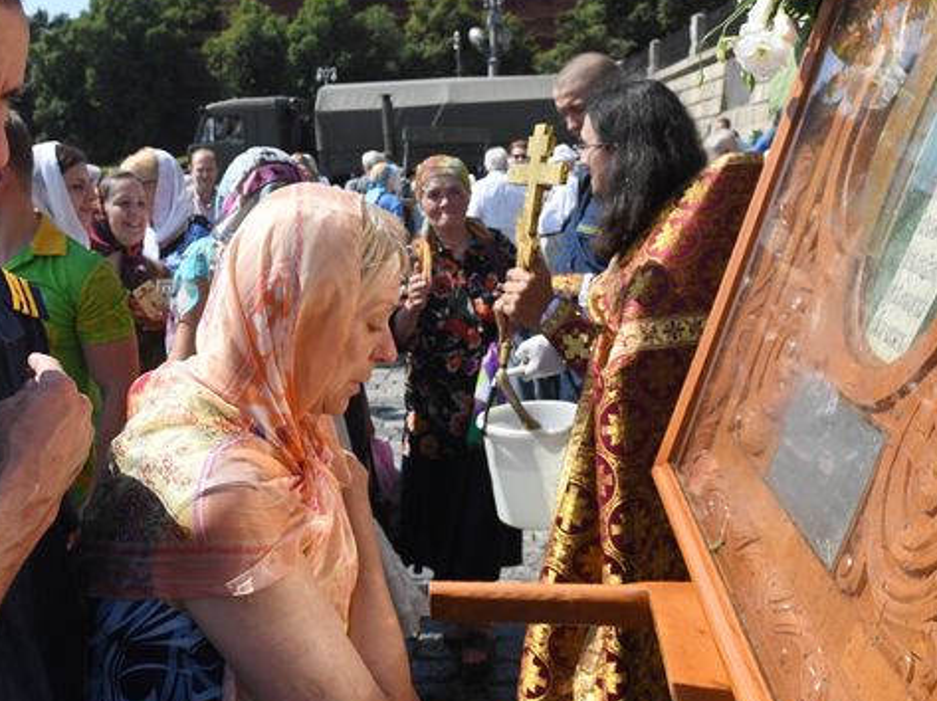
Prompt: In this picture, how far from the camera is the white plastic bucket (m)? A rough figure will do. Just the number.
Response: 3.0

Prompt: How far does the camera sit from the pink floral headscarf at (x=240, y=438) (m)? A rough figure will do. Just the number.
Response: 1.8

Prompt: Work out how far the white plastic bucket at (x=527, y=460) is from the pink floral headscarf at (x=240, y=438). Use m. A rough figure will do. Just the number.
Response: 1.2

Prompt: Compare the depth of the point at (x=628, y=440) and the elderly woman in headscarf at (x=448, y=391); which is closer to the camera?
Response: point at (x=628, y=440)

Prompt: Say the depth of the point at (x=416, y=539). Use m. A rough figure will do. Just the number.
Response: 4.2

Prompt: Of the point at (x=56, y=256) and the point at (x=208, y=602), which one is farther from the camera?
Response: point at (x=56, y=256)

